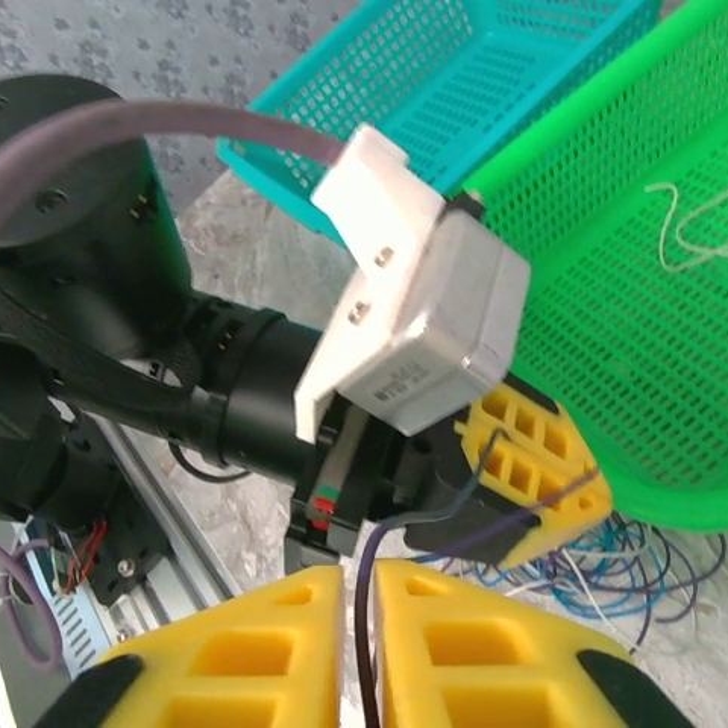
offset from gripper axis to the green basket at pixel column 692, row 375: Right by 0.21m; down by 0.09m
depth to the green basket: 0.37m
